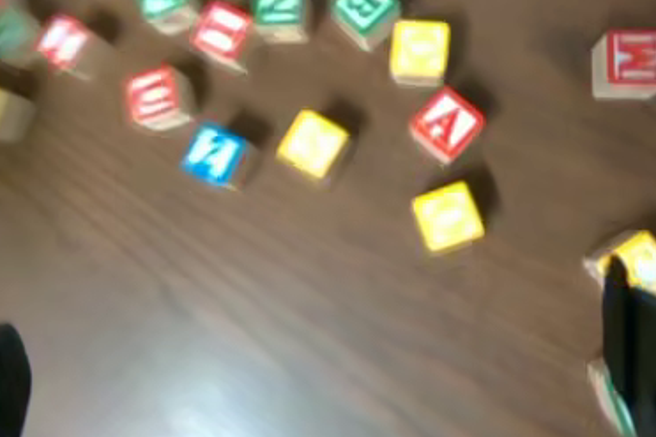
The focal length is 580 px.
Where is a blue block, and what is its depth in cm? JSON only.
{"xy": [218, 149], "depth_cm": 34.5}
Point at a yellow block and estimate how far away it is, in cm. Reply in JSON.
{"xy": [446, 211], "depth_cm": 31.1}
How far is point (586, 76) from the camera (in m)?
0.336
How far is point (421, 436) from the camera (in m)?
0.324
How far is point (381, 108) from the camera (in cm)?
35.9
